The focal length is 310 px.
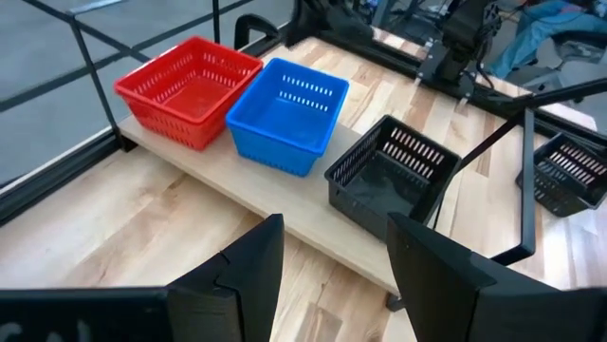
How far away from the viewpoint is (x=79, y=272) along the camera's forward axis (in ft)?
1.006

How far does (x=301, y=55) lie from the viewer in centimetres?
66.6

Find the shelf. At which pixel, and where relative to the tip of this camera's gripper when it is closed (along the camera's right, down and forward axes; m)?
(237, 180), offset (-0.091, -0.011, 0.250)

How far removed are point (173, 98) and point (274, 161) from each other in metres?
0.177

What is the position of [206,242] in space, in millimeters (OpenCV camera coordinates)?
(-115, 79, 352)

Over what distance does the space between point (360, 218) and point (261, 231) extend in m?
0.260

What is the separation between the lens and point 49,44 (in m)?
1.845

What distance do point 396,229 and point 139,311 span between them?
0.076m

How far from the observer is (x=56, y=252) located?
0.315 meters

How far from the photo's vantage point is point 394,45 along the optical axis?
0.770 m

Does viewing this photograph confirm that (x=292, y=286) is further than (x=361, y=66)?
No

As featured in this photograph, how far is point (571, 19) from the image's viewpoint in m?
1.599

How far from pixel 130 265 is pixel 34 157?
1.415 m

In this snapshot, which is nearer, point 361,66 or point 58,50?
point 361,66

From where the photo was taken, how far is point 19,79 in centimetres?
160.6

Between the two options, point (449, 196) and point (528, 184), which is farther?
point (449, 196)

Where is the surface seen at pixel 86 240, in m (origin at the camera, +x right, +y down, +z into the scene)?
(-0.237, 0.072, 0.328)

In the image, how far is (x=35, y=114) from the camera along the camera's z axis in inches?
57.92
